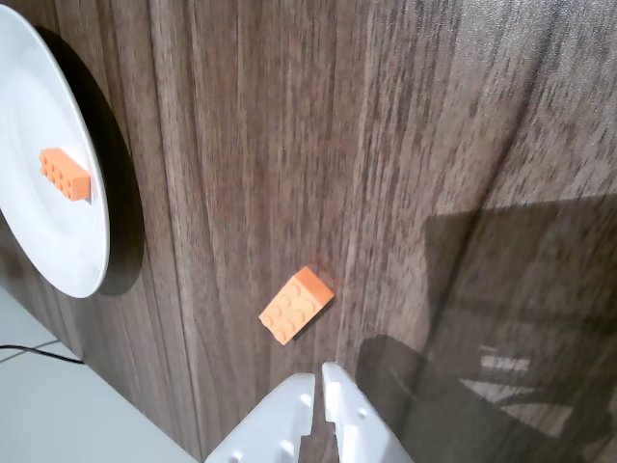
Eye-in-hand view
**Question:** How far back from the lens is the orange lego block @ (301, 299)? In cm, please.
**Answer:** 13.0 cm

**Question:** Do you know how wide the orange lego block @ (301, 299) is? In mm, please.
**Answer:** 16 mm

